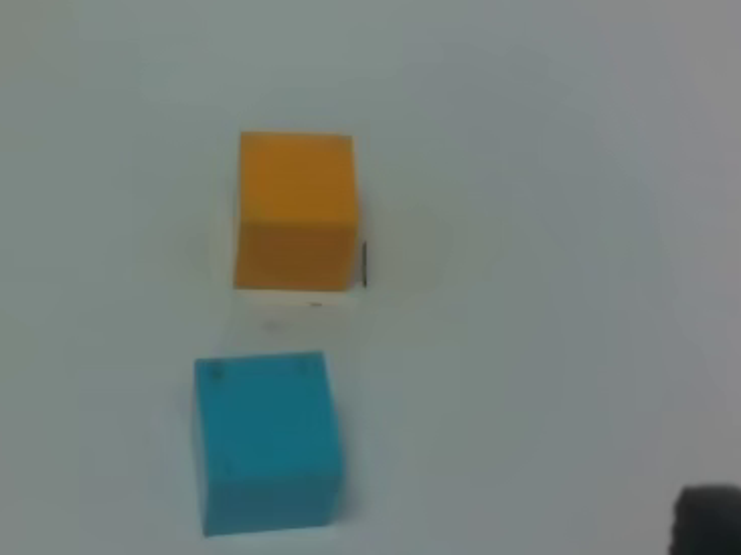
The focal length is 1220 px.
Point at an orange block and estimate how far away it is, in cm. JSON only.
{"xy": [296, 240], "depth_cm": 41.3}
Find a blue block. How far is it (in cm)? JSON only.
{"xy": [264, 410], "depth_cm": 36.4}
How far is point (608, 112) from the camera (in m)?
0.498
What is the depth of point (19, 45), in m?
0.516
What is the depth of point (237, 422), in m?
0.361
